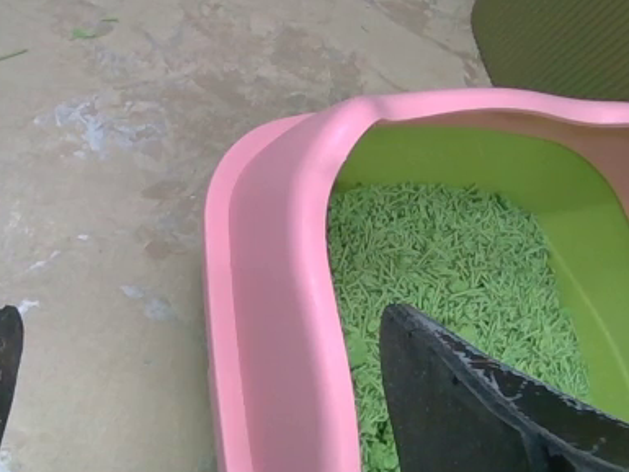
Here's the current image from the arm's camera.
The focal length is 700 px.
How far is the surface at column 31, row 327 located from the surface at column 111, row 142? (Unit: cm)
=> Roughly 12.3 centimetres in a straight line.
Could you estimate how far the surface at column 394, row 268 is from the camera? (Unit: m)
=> 0.437 metres.
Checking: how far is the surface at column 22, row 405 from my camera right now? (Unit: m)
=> The camera is 0.354 metres from the surface at column 22, row 405.
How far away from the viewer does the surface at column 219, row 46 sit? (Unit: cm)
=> Estimated at 47.5 centimetres.
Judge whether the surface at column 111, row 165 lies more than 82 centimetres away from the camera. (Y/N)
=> N
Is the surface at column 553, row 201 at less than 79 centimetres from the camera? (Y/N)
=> Y
